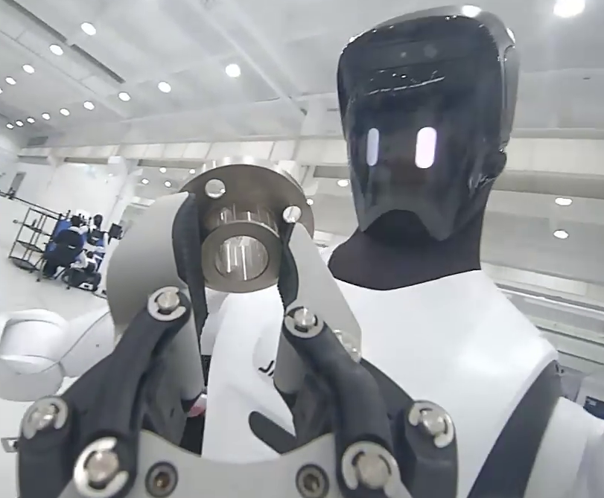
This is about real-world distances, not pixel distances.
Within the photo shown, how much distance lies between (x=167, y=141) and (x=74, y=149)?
2.089 metres

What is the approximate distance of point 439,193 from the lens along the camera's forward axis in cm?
36.3

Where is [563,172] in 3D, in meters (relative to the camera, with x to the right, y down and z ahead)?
(3.792, -1.123, 5.666)

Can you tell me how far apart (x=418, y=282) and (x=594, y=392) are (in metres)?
8.252

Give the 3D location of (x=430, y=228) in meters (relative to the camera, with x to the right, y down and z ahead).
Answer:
(0.128, -0.021, 0.382)

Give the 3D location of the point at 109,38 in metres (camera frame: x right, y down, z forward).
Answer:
(-3.376, -3.761, 5.599)

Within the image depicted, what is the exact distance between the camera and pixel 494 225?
698.8 cm

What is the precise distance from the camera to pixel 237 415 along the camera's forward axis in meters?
0.303

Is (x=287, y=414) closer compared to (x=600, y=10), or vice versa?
(x=287, y=414)

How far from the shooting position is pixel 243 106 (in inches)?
267.28

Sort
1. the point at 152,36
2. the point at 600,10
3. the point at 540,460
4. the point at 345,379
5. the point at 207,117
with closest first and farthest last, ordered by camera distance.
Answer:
1. the point at 345,379
2. the point at 540,460
3. the point at 600,10
4. the point at 152,36
5. the point at 207,117

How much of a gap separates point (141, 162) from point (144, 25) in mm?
2998

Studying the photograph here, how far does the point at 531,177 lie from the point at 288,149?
4195 mm

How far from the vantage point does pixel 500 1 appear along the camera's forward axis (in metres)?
4.028

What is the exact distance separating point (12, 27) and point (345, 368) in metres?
8.653

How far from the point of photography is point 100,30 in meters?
5.438

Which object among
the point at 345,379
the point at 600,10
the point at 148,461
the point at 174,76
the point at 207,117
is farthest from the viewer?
the point at 207,117

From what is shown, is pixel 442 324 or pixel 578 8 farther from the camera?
pixel 578 8

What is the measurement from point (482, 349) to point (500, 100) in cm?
20.8

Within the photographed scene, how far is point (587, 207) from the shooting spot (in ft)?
20.927

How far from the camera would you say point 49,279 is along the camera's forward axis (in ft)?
17.312

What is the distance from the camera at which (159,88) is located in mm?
6649

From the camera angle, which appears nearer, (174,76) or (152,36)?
(152,36)
